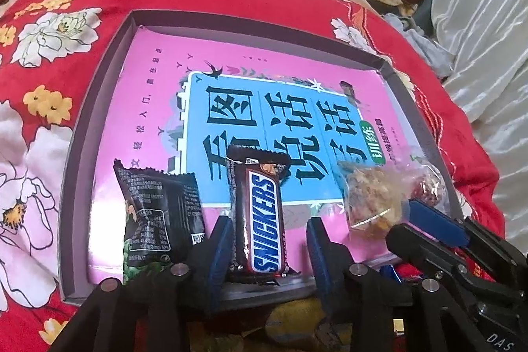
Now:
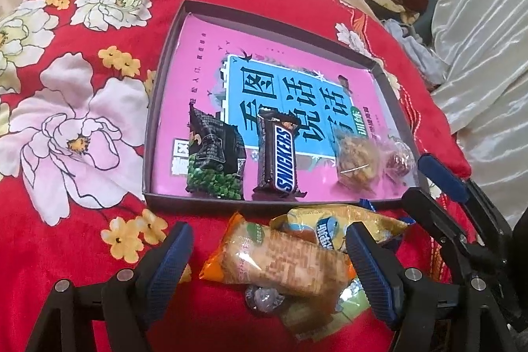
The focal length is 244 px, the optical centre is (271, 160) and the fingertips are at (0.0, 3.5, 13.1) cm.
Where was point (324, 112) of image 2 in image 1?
[325, 134]
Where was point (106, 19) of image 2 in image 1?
[41, 52]
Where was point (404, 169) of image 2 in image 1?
[434, 201]
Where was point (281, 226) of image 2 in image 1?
[258, 338]
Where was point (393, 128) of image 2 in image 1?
[415, 145]
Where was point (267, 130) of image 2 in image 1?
[239, 181]
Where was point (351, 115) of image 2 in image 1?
[361, 134]
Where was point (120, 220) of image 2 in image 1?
[54, 321]
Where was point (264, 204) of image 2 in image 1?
[231, 310]
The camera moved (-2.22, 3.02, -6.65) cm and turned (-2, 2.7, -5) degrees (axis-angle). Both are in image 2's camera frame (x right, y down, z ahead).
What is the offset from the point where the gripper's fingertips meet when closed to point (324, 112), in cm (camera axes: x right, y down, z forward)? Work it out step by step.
In image 1: (325, 134)
Lens distortion: too large to triangulate
Depth ≈ 26.9 cm
Right of the camera ≈ 6.0 cm
Down from the camera ≈ -5.5 cm
From the fingertips = (right, down, depth) - fingertips = (6.0, -5.5, 26.9) - (0.0, 3.5, 13.1) = (6.0, -9.0, 13.8) cm
If I closed now, would that point be between the fingertips? no
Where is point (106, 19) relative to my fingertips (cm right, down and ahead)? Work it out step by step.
In image 1: (41, 52)
Lens distortion: too large to triangulate
Depth ≈ 17.1 cm
Right of the camera ≈ -16.5 cm
Down from the camera ≈ -14.1 cm
From the fingertips = (right, down, depth) - fingertips = (-16.5, -14.1, 17.1) - (0.0, 3.5, 13.1) = (-16.5, -17.6, 4.0) cm
If I closed now, would that point be between the fingertips? no
